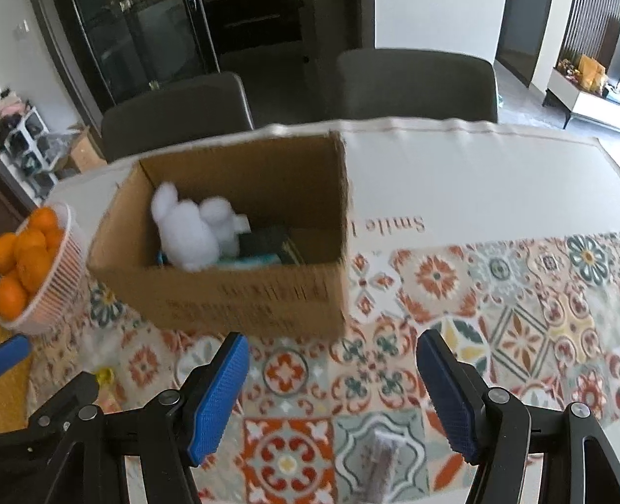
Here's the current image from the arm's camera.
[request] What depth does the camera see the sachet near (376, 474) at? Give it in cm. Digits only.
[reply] 22.4
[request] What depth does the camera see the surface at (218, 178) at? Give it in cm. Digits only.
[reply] 32.1
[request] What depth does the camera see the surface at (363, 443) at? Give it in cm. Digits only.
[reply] 25.4
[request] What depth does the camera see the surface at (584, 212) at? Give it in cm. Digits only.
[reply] 36.5
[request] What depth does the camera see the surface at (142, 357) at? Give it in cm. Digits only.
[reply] 32.9
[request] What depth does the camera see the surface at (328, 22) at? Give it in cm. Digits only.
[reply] 116.5
